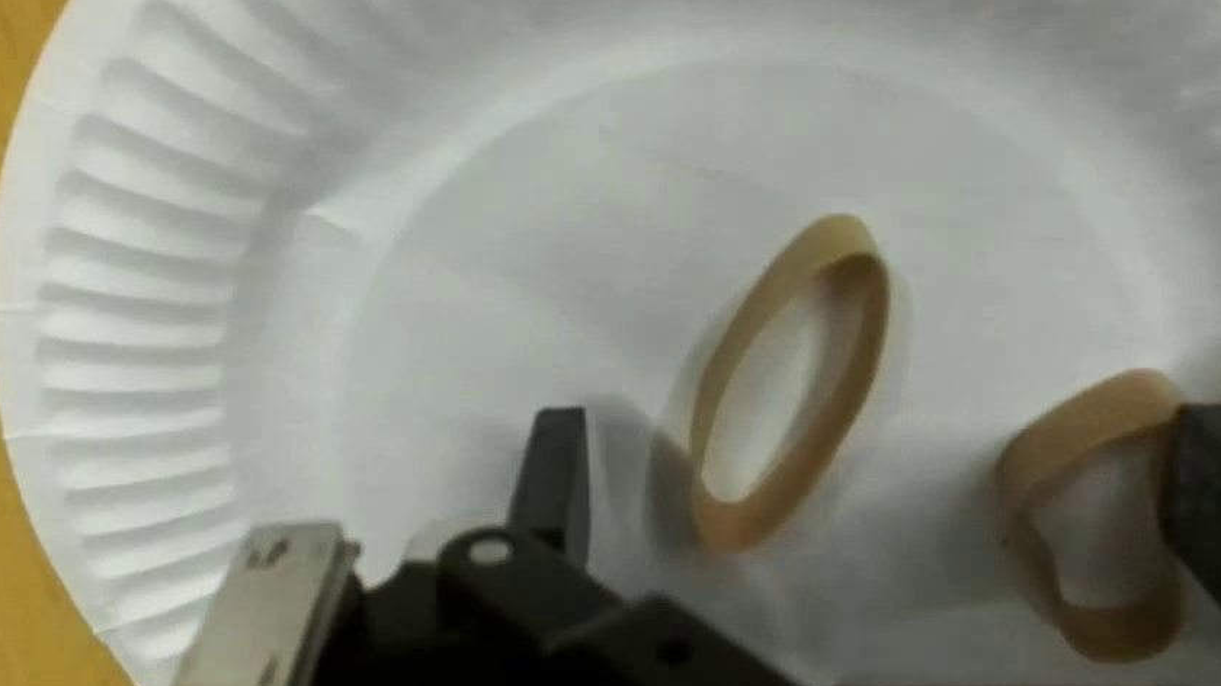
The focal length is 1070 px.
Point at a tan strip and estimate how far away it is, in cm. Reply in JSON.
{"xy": [830, 250], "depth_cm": 16.2}
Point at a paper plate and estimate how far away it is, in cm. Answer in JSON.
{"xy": [481, 61], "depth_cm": 15.0}
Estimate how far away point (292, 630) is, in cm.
10.0
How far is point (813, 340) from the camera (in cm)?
17.0
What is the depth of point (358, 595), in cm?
10.9
